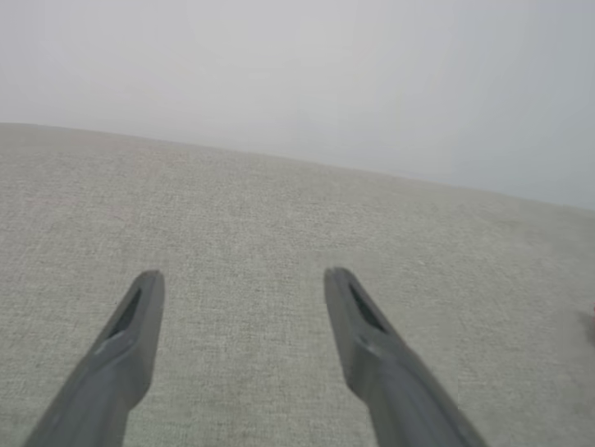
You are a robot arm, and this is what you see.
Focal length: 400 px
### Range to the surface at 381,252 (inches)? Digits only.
11.7

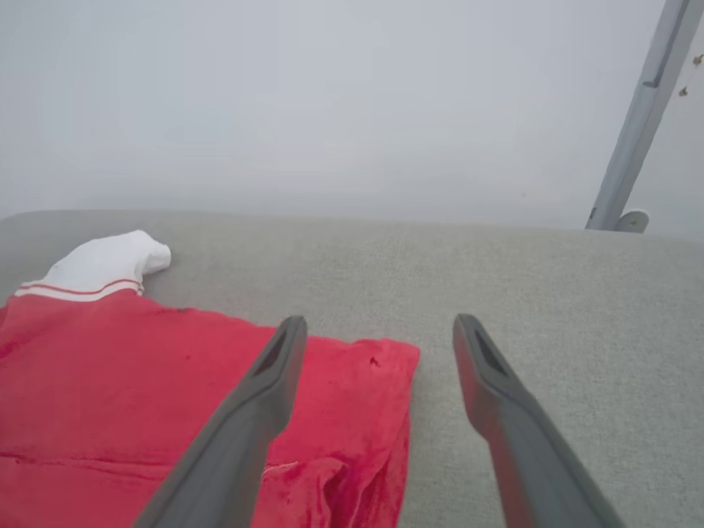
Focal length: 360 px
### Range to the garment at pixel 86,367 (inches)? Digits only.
11.7

